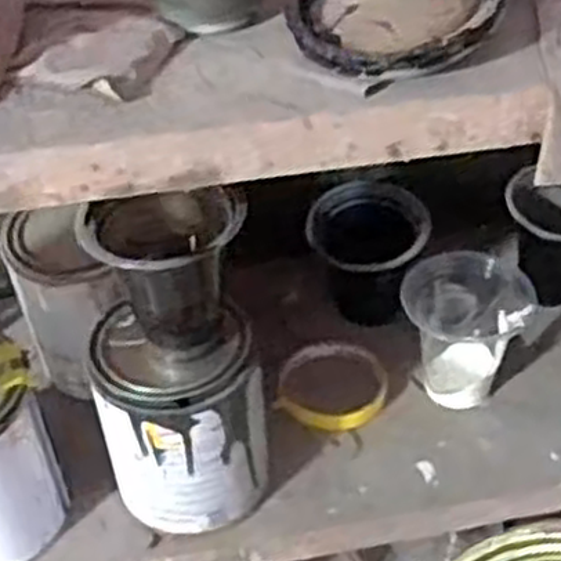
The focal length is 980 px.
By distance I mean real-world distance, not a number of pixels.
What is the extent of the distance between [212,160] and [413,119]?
0.296 ft

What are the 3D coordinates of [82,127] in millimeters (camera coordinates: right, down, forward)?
(-83, -63, 422)

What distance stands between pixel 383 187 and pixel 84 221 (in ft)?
0.96

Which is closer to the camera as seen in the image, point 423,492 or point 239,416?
point 239,416

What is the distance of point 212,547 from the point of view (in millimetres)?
664

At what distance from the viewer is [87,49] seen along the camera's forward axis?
45.2 cm

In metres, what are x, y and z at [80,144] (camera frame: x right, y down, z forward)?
(-0.083, -0.056, 0.420)

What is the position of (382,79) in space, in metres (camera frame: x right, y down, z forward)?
(0.045, -0.087, 0.434)

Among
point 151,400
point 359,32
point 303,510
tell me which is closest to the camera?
point 359,32

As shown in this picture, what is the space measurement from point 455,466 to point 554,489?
0.07m

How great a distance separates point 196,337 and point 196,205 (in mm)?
80

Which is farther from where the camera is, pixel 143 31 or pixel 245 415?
pixel 245 415

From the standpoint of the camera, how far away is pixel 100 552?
2.206ft

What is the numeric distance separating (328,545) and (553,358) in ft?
0.79

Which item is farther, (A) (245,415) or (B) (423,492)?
(B) (423,492)

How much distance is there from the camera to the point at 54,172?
1.400 feet

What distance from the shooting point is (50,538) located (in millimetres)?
662

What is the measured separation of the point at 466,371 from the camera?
2.464ft

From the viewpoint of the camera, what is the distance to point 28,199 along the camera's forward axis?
17.09 inches

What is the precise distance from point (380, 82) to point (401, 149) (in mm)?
32

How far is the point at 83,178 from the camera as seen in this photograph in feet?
1.40

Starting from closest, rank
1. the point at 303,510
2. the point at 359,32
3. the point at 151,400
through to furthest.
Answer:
the point at 359,32 → the point at 151,400 → the point at 303,510

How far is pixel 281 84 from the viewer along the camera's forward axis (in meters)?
0.44
